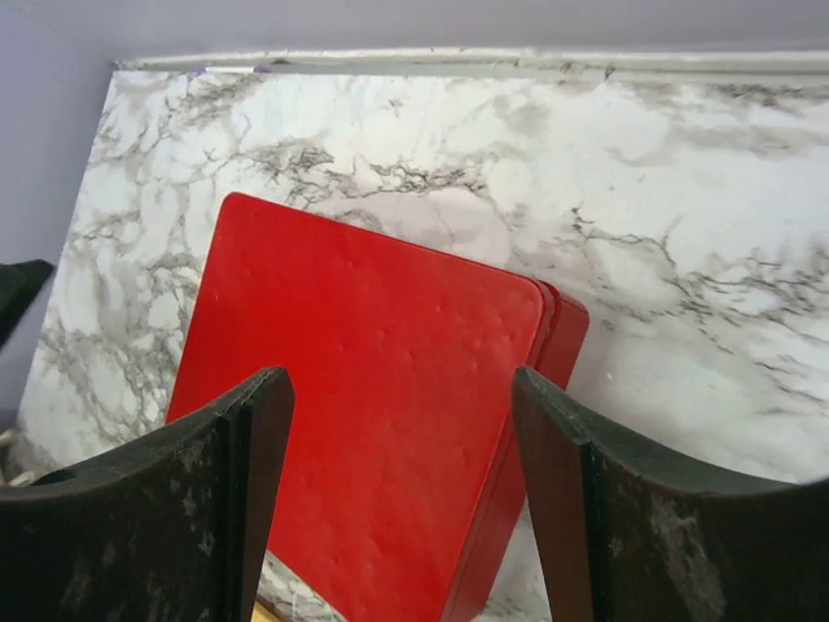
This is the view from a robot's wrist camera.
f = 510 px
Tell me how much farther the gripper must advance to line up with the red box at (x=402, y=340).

7.7 centimeters.

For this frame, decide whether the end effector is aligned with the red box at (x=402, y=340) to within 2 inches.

No

